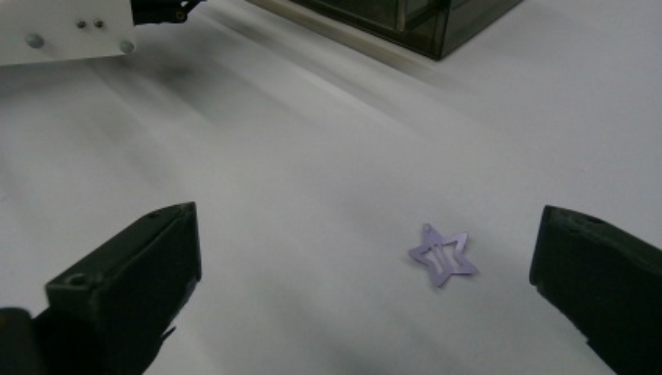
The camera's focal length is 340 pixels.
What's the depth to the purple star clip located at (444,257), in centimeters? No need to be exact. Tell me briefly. Looks like 15 cm.
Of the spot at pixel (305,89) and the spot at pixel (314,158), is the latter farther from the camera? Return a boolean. False
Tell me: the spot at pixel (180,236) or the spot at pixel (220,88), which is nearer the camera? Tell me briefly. Closer: the spot at pixel (180,236)
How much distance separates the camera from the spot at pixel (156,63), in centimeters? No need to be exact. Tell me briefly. Depth: 28 cm.
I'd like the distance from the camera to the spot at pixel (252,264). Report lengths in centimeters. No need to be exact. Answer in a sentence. That's 16 cm.
